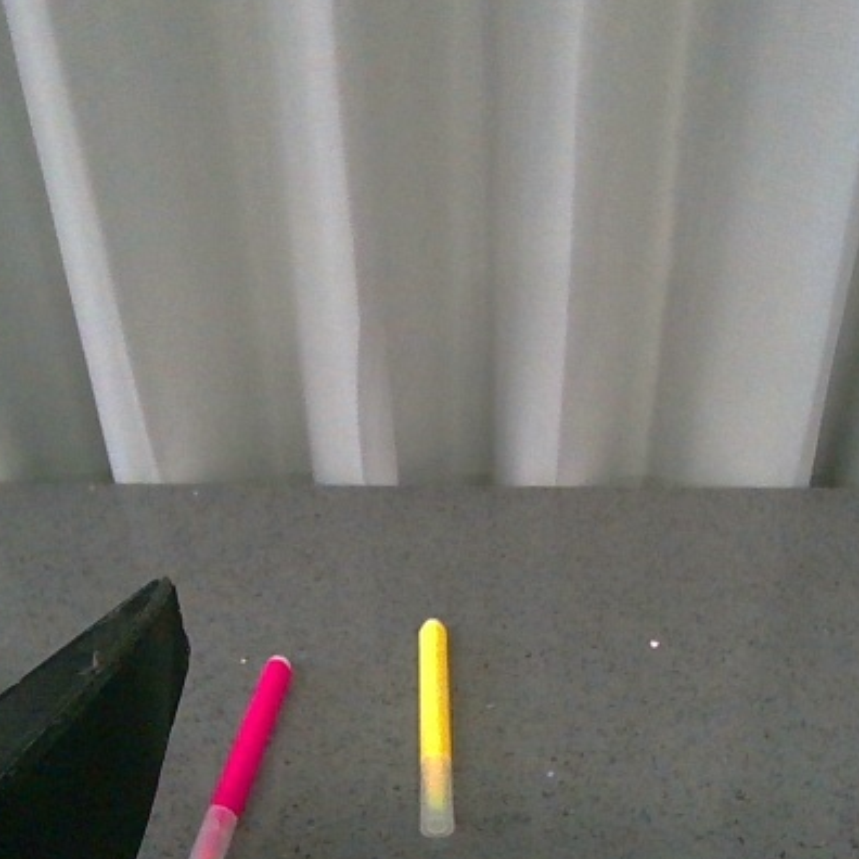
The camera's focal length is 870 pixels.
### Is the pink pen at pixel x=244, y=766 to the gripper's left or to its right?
left

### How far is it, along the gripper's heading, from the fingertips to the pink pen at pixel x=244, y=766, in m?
0.197 meters

